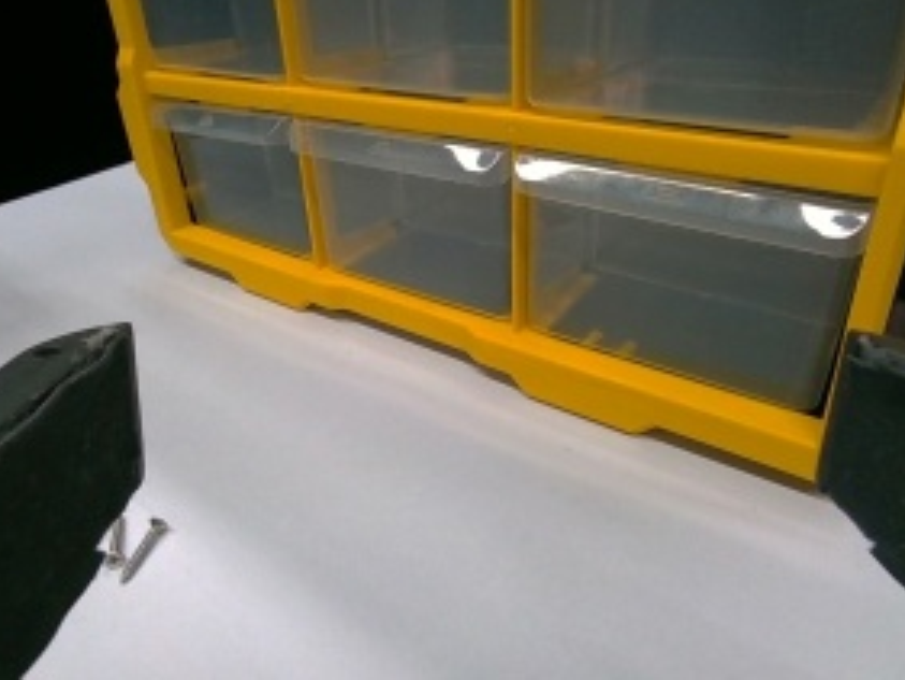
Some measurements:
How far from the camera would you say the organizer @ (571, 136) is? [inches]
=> 9.6 in
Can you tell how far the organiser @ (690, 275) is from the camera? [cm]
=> 24.8 cm
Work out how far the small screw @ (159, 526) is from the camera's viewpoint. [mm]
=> 254 mm
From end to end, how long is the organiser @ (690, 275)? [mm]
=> 111 mm
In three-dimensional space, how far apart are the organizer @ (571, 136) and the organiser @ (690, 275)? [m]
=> 0.065 m
